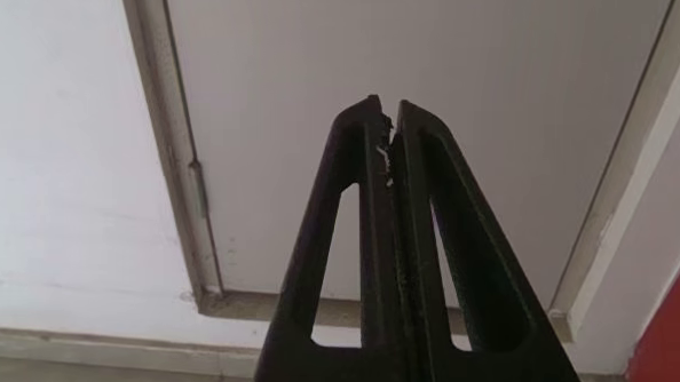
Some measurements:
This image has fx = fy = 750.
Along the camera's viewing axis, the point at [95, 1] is 71.0 cm out.
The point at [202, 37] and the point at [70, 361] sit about 73.1 cm from each other.
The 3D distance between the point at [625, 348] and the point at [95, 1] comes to 87.0 cm.
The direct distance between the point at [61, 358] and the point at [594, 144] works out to 91.8 cm.
